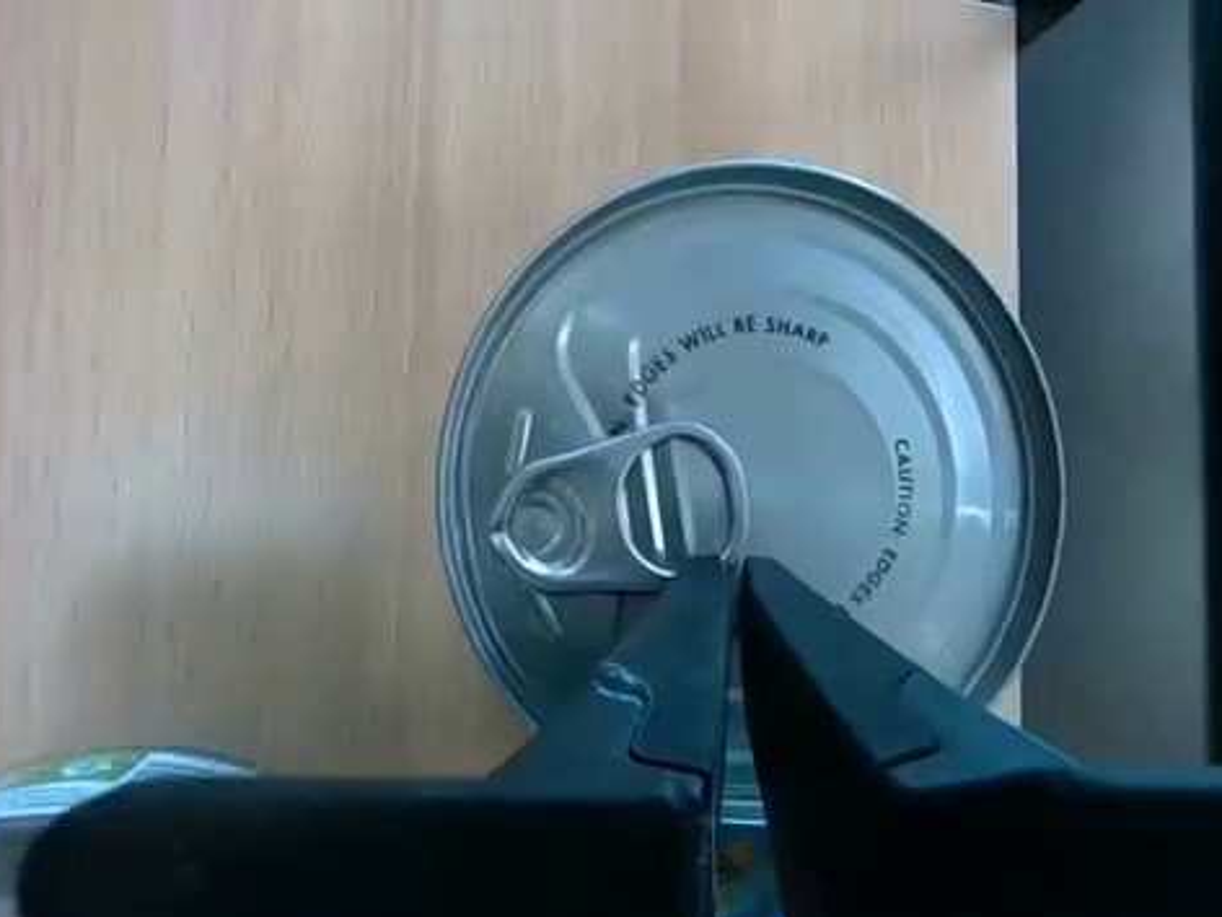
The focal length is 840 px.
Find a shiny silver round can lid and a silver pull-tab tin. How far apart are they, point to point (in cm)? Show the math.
Shiny silver round can lid: pixel (749, 319), depth ≈ 12.7 cm
Silver pull-tab tin: pixel (557, 529), depth ≈ 12.4 cm
Gap across the image ≈ 4.2 cm
Depth gap = 12.7 - 12.4 = 0.3 cm
Straight-line distance = √(gap across the image² + depth gap²) = √(4.2² + 0.3²) = 4.2 cm
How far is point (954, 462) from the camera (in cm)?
13.0
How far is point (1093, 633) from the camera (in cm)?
21.0
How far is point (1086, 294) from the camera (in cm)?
21.4
